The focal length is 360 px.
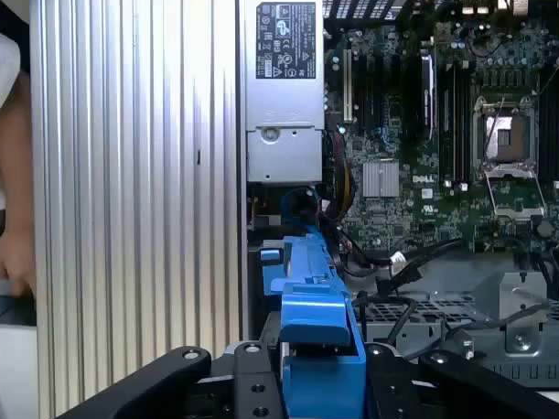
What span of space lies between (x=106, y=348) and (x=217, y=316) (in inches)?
5.99

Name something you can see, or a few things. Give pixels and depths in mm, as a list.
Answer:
- disk (309, 302): 111 mm

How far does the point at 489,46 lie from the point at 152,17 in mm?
421

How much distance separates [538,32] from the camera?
440 mm

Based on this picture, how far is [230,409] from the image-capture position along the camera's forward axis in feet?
0.336

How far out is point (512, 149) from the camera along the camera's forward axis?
442mm

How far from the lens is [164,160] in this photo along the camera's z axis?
1.533ft

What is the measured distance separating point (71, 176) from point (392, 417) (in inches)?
19.39

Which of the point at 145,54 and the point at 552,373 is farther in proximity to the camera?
the point at 145,54

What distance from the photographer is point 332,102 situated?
0.438 metres

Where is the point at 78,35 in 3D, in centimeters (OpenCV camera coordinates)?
(-25.9, -22.4, 46.3)

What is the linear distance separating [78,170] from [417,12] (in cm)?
45.9

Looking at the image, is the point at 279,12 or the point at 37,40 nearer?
the point at 279,12

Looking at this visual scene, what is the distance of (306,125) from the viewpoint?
0.983 feet

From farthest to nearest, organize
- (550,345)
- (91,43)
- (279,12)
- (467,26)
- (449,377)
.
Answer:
(91,43) → (467,26) → (550,345) → (279,12) → (449,377)

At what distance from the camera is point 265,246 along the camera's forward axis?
313 millimetres

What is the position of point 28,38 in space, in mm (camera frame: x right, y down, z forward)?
(-340, -231, 487)

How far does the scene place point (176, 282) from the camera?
468mm
